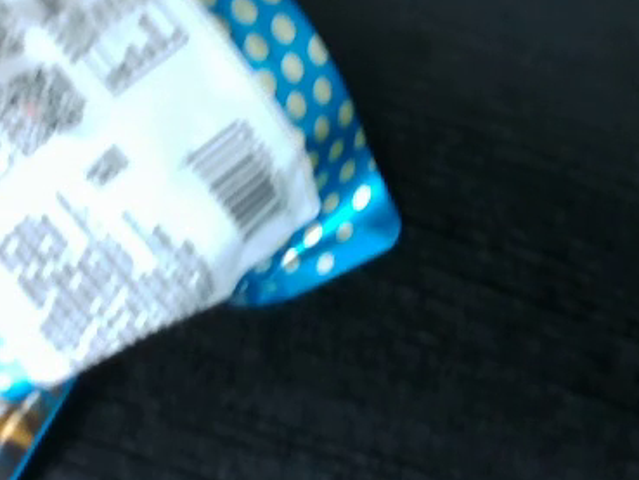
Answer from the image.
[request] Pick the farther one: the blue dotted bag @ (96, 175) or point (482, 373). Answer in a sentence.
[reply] Between the blue dotted bag @ (96, 175) and point (482, 373), the object deeper in the scene is point (482, 373).
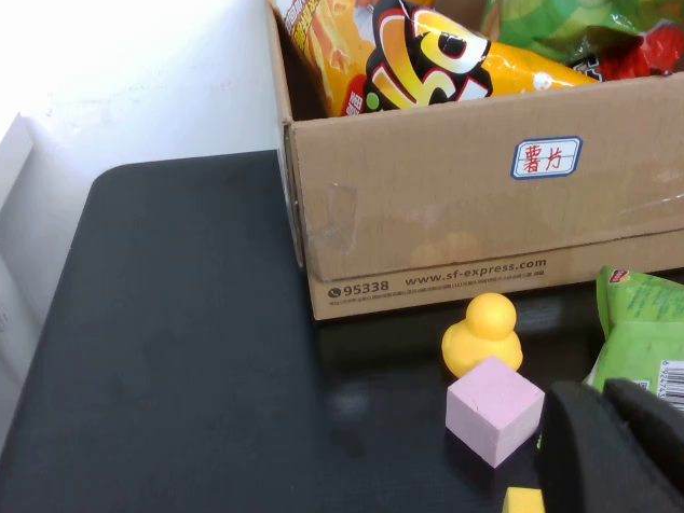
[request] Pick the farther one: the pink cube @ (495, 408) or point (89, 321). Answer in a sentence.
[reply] Between the pink cube @ (495, 408) and point (89, 321), the object deeper in the scene is point (89, 321).
